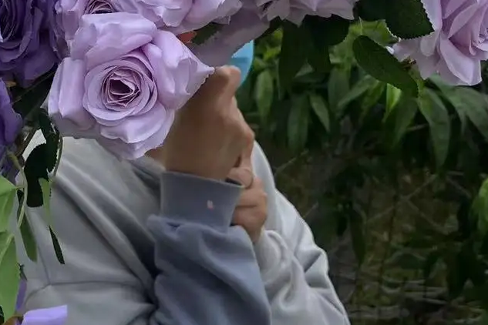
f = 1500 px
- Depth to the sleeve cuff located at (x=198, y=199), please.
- In this image, the depth of the sleeve cuff located at (x=198, y=199) is roughly 1.64 metres.
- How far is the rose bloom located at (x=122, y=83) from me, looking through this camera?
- From the lens, the rose bloom located at (x=122, y=83) is about 1.10 metres away.
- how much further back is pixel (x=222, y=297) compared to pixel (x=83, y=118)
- Seen from the camera, pixel (x=222, y=297) lies further off than pixel (x=83, y=118) by about 0.53 metres.
